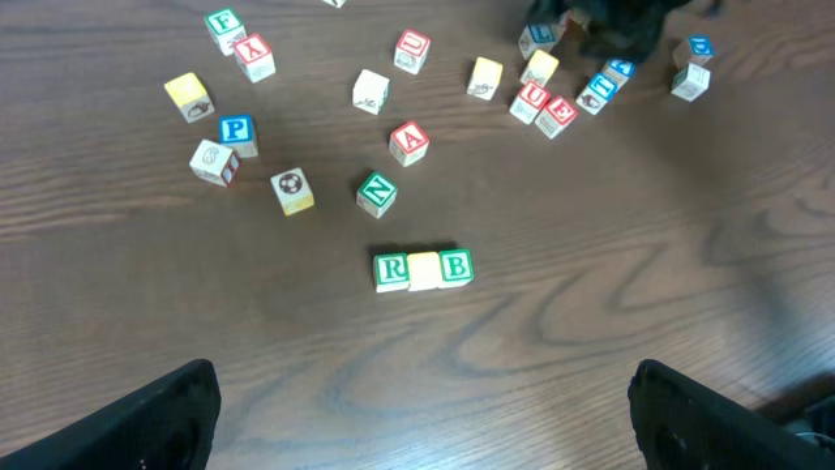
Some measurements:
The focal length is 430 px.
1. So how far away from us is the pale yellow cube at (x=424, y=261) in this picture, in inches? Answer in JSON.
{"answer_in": 15.6}
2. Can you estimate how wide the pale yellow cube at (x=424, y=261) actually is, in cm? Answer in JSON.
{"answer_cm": 3.0}
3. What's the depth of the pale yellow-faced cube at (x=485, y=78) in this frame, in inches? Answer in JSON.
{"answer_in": 18.6}
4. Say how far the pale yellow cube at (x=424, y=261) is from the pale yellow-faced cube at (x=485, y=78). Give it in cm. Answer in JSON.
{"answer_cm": 22.3}
